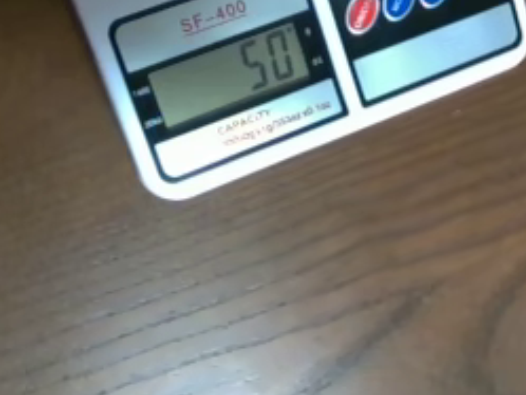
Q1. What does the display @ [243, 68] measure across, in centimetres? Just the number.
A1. 1.9

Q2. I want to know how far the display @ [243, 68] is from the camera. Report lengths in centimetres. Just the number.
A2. 22.5

